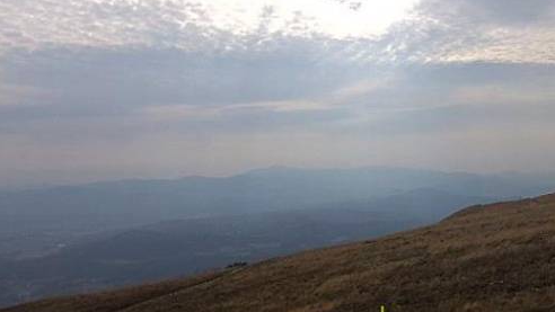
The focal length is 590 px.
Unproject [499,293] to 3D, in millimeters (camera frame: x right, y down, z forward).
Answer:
(10948, 6803, 28952)

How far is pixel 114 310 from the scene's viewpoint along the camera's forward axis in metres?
53.9

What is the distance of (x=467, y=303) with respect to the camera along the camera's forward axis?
28.4 meters

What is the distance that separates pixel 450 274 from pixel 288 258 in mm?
29903

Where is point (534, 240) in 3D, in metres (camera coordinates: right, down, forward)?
(17.04, 5.63, 38.86)

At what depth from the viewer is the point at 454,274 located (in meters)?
34.8

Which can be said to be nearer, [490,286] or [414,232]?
[490,286]

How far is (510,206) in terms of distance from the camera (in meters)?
73.1

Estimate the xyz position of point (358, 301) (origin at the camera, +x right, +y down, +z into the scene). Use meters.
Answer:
(4.66, 8.40, 33.96)

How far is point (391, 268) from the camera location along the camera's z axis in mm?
40652

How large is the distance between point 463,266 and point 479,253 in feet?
9.68

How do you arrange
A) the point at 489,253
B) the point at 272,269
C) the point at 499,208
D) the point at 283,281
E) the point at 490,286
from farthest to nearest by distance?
1. the point at 499,208
2. the point at 272,269
3. the point at 283,281
4. the point at 489,253
5. the point at 490,286

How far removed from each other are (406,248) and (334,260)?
20.8 feet

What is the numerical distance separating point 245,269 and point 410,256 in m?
22.2

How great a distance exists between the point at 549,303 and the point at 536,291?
91.7 inches

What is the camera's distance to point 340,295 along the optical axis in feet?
120

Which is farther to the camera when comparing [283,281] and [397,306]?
[283,281]

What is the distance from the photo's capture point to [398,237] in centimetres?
6143

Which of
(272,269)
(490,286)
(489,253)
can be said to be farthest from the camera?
(272,269)

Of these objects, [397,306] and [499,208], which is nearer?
[397,306]

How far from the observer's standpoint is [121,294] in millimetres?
61409

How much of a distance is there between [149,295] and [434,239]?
2812 cm

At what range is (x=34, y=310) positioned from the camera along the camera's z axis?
62.3 metres
